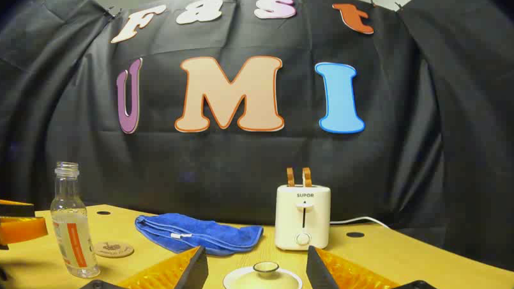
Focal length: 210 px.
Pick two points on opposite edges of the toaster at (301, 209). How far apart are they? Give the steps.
Physical size ~ 13.2 cm
Endpoints: (275, 209), (330, 210)
Size in pixels = sqrt((330 - 275)**2 + (210 - 209)**2) = 55 px
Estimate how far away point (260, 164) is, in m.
0.686
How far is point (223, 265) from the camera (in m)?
0.350
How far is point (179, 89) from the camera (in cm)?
68.8
